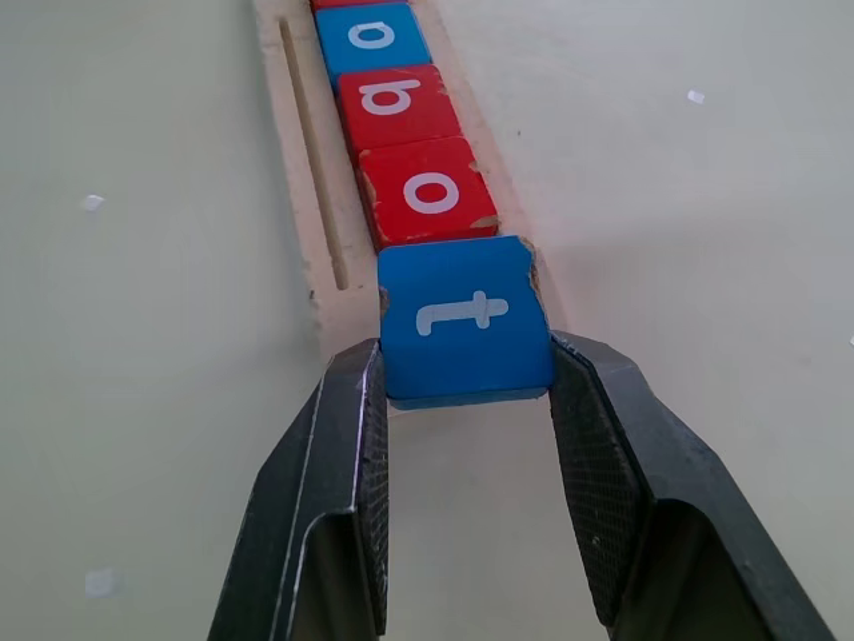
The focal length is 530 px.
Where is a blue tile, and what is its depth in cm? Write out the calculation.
Position in the image: (463, 330)
Endpoints: (381, 330), (543, 313)
Size in pixels = √((543 − 381)² + (330 − 313)²) = 163 px
True size ≈ 3.0 cm
Depth = focal length × true size ÷ size in pixels = 530 × 3.0 ÷ 163 = 9.8 cm
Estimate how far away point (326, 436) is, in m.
0.067
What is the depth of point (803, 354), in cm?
12.4
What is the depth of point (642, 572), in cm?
6.1
